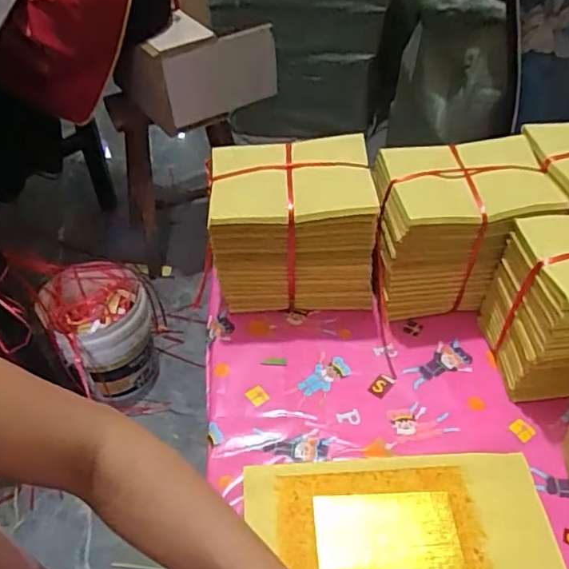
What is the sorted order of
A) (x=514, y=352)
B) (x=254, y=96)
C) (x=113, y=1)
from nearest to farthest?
(x=514, y=352), (x=113, y=1), (x=254, y=96)

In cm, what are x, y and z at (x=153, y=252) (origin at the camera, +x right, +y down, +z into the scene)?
(-44.2, -9.7, 195.4)

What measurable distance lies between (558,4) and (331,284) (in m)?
0.770

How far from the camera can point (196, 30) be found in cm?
139.9

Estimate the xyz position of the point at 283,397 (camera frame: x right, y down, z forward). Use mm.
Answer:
(0, 116, 552)

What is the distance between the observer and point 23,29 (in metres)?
1.329

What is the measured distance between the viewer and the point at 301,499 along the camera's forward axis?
0.422m

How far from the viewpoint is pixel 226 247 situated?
0.565 m

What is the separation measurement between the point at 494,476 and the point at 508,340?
15.2cm

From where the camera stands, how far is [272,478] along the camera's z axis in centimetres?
43.4

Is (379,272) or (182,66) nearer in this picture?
(379,272)

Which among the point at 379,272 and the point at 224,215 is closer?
the point at 224,215

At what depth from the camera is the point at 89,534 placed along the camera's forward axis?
1.200 metres

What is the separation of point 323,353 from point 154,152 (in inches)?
65.05

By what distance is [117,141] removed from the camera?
1.923 meters

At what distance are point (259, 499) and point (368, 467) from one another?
91mm

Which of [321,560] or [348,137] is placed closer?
[321,560]

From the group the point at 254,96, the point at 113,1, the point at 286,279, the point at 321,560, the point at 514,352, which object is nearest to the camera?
the point at 321,560

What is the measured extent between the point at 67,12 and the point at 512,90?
3.115 feet

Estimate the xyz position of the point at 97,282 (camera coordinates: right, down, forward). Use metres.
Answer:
(-0.459, 0.005, 1.405)

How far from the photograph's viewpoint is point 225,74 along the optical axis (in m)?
1.386

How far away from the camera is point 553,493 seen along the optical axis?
47.0 cm

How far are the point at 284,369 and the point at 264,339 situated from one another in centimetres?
4.5
